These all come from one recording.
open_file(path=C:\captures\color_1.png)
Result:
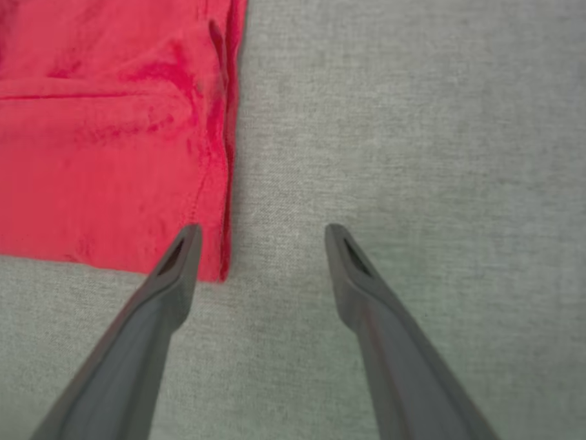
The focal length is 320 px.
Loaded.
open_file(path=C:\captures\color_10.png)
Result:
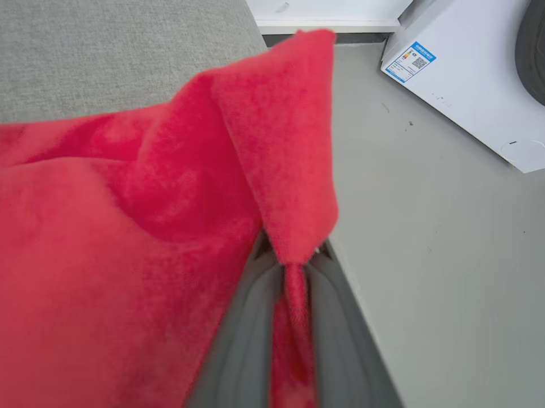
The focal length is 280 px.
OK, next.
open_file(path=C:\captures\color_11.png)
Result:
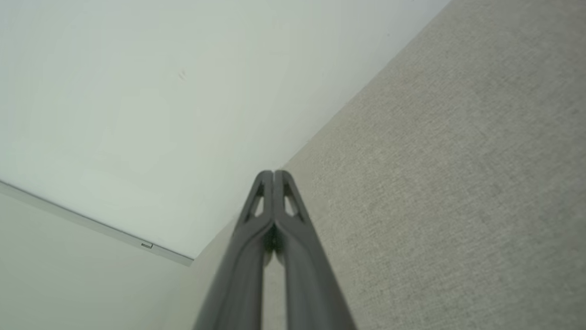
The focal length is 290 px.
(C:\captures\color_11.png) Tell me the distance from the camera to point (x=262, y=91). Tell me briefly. 63.2 centimeters, roughly.
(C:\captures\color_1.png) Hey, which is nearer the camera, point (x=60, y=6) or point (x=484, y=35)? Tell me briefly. point (x=484, y=35)
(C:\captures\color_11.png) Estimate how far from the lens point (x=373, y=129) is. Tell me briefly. Around 34.4 centimeters.
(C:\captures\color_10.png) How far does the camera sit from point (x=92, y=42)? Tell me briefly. Roughly 16.5 centimeters.
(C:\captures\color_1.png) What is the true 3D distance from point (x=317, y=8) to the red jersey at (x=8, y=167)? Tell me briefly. Best guess: 17.5 centimeters.
